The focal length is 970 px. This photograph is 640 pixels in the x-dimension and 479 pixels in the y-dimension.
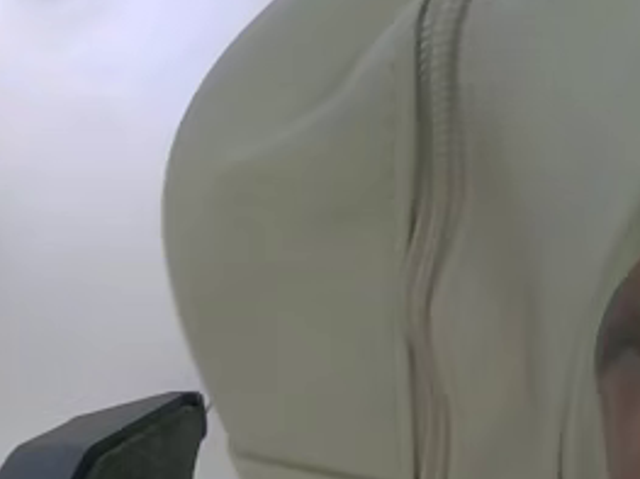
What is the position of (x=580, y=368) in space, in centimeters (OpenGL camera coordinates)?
(3.4, -1.7, -12.3)

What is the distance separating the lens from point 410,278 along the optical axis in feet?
0.457

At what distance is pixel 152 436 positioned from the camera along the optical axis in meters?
0.090

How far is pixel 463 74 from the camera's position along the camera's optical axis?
0.398ft

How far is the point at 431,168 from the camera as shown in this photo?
126 mm

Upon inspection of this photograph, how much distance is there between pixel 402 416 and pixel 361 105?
0.171ft

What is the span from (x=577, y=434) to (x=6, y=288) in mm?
291

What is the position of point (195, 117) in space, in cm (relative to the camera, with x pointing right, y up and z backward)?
(-1.9, 1.8, -15.5)

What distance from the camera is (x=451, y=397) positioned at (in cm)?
14.3

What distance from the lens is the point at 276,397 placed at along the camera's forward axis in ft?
0.545

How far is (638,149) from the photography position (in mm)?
106

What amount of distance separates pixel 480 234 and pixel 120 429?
6.0cm

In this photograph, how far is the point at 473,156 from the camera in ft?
0.399

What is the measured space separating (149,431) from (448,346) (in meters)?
0.061

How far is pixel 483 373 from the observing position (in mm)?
137

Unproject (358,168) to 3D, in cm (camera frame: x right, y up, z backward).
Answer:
(0.6, 0.9, -13.3)
